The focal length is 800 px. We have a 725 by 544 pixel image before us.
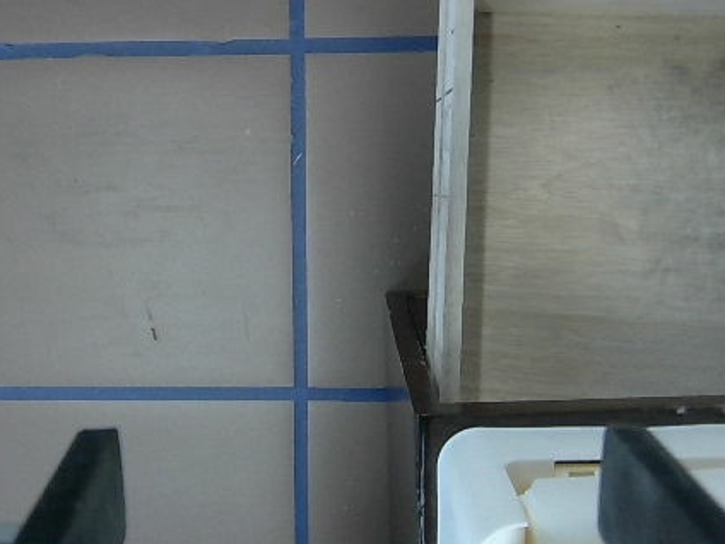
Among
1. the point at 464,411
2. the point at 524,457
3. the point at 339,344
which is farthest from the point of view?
the point at 339,344

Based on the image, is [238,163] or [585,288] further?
[238,163]

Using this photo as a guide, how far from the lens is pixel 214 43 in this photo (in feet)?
1.667

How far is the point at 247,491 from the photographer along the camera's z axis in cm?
57.6

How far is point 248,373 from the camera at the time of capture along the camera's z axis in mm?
557

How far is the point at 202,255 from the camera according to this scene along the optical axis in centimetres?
53.8

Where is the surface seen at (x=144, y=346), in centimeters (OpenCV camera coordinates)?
(-15.2, 5.2, 55.1)

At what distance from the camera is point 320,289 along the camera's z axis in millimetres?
545

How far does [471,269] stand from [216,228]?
0.196 m

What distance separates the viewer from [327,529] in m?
0.584

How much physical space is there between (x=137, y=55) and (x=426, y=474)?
0.328 metres

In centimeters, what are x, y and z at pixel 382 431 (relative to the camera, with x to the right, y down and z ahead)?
(1.3, 11.2, 56.8)

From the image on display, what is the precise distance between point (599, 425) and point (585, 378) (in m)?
0.089

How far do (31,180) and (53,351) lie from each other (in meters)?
0.121

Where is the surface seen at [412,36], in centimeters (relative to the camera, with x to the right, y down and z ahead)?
(3.2, -15.1, 51.0)

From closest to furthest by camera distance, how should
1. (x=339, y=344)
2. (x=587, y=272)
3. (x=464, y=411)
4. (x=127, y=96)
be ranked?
(x=464, y=411) < (x=587, y=272) < (x=127, y=96) < (x=339, y=344)

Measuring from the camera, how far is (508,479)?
11.83 inches

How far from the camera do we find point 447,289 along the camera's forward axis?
37.7 cm

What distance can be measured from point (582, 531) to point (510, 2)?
0.808 feet

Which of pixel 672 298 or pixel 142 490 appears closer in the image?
pixel 672 298

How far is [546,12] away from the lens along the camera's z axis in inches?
15.88

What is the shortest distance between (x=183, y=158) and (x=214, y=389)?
16.3 centimetres

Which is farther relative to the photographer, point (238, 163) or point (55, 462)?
point (55, 462)
